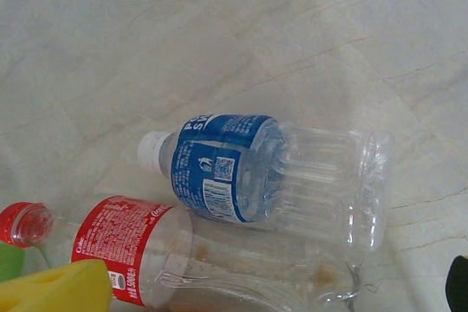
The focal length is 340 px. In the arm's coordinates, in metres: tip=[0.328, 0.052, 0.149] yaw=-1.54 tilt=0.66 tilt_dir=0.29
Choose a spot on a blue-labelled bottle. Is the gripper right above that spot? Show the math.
Blue-labelled bottle: at (260, 177)
Where the gripper would land: (311, 243)
Offset right in the picture ≈ -0.024 m
Offset up in the picture ≈ 0.034 m
Picture right, in the arm's axes = (cos(yaw), sin(yaw)) = (cos(-1.54), sin(-1.54)) = (0.031, -1.000)
Picture up, in the arm's axes = (-sin(yaw), cos(yaw)) = (1.000, 0.031)
Move = offset right × picture right + offset up × picture up = -0.024 × (0.031, -1.000) + 0.034 × (1.000, 0.031) = (0.033, 0.025) m
Target = tip + move = (0.328, 0.052) + (0.033, 0.025) = (0.361, 0.077) m
Distance to move = √(0.033² + 0.025²) = 0.041 m
Lined up (within 0.02 m)? 0.041 ≥ 0.02, so no
